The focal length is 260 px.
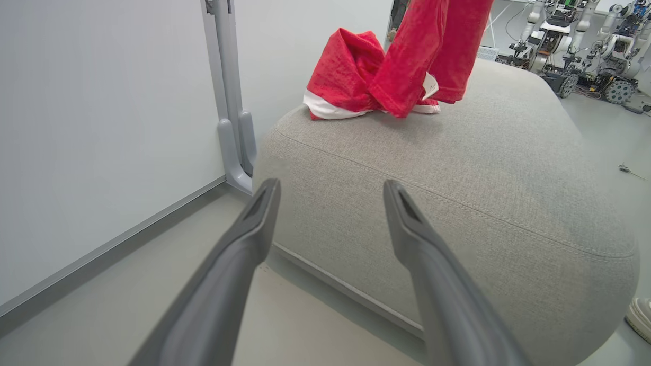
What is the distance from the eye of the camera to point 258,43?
602mm

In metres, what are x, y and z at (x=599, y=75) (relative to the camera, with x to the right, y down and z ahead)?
(2.283, -0.891, 2.010)

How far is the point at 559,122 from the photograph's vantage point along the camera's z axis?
480mm

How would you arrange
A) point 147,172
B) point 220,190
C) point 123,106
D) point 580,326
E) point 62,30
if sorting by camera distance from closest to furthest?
point 580,326, point 62,30, point 123,106, point 147,172, point 220,190

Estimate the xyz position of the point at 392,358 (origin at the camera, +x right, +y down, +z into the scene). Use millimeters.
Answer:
(112, 293, 437)

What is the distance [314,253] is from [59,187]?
0.409m

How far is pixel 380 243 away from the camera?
34.2cm

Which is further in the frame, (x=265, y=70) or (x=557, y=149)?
(x=265, y=70)

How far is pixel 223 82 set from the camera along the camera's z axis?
570 millimetres

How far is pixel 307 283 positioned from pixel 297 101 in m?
0.548

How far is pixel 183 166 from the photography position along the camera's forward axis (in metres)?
0.561

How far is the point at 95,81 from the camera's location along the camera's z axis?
1.207ft

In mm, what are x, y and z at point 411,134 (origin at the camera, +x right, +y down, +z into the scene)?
(125, -70, 374)

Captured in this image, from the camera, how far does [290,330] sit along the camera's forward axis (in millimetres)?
456

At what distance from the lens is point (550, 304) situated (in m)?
0.271

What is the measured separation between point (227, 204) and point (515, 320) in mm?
619

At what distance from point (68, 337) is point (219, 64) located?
0.557m

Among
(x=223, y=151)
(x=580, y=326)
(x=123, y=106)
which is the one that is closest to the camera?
(x=580, y=326)

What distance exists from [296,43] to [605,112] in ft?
8.206

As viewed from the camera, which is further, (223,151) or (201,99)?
(223,151)

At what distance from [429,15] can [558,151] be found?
0.275 m

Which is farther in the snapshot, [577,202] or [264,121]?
[264,121]

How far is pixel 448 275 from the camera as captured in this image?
71mm
